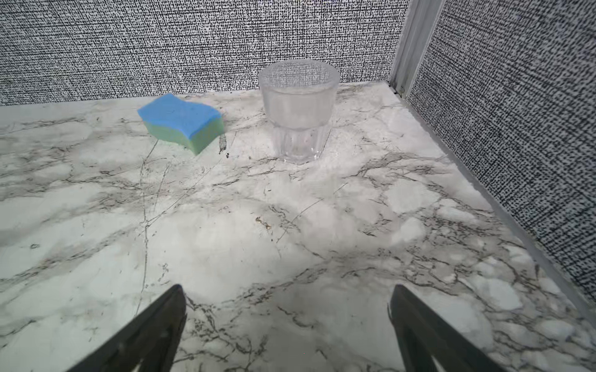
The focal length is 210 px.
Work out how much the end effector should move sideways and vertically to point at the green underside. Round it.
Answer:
The move is 17 centimetres left and 1 centimetre up.
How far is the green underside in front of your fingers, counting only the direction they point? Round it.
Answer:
Roughly 22 centimetres ahead of the tips.
